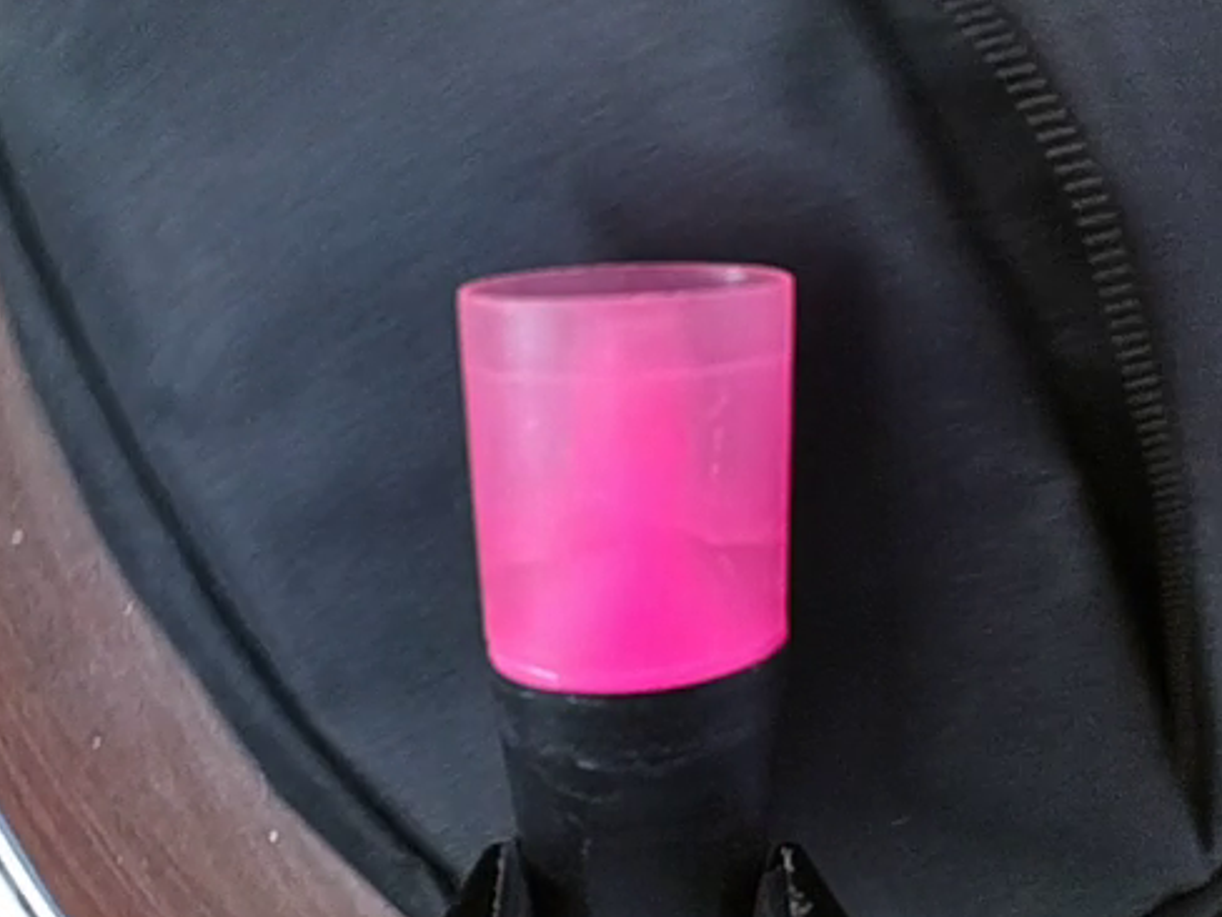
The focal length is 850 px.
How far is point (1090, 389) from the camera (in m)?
0.08
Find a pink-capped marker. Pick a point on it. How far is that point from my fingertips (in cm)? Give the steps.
Where the fingertips would meet: at (647, 883), depth ≈ 9.2 cm
Pink-capped marker: at (629, 389), depth ≈ 6.6 cm
Forward = object depth - fingertip depth = 6.6 - 9.2 = -2.6 cm
Right of the fingertips ≈ -0.2 cm
Down from the fingertips ≈ -5.8 cm
Total distance = √(forward² + right² + down²) = √((-2.6)² + (-0.2)² + (-5.8)²) = 6.4 cm
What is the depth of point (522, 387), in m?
0.07
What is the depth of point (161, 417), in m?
0.10
